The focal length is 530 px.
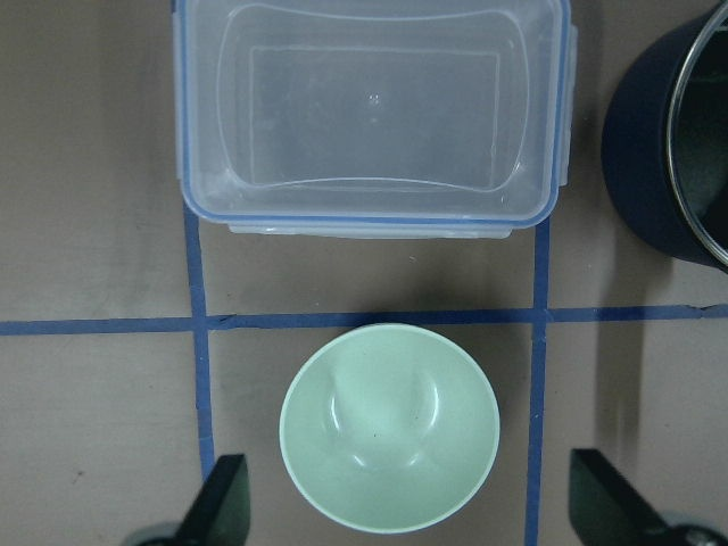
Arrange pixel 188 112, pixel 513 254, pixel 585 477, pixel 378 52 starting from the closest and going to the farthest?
1. pixel 585 477
2. pixel 188 112
3. pixel 378 52
4. pixel 513 254

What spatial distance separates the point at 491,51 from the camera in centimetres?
34.3

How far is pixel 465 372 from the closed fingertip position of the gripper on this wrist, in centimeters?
17.4

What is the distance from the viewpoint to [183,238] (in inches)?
14.15

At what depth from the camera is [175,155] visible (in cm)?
35.1

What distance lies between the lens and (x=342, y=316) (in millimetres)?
369

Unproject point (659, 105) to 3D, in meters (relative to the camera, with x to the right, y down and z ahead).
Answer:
(0.153, -0.088, 0.276)

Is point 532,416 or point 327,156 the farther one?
point 532,416

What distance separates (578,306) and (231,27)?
0.297 metres

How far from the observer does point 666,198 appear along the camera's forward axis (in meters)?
0.281

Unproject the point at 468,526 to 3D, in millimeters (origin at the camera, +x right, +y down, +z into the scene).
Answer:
(76, 189, 394)

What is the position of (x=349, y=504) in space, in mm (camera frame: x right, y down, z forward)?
(-11, 150, 342)

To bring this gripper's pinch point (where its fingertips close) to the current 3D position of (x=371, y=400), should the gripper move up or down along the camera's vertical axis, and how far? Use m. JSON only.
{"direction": "down", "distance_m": 0.032}

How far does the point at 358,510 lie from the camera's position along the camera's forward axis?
34.1 centimetres

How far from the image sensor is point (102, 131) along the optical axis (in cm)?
34.8

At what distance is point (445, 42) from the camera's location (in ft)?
1.121

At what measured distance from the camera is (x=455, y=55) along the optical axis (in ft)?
1.124

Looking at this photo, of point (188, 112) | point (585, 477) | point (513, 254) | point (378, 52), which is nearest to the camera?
point (585, 477)

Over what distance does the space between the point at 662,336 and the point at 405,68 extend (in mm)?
258

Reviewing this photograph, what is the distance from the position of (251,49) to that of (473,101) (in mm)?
148

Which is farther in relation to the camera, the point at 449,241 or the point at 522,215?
the point at 449,241

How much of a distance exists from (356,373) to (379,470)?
7.0 centimetres

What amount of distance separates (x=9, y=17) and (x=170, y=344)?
235mm

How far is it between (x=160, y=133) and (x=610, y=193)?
302mm

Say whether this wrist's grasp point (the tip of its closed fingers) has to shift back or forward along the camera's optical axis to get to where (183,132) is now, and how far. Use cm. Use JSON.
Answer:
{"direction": "forward", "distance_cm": 11.4}

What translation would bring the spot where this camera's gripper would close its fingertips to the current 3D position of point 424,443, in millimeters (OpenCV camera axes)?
(29, 62, 213)
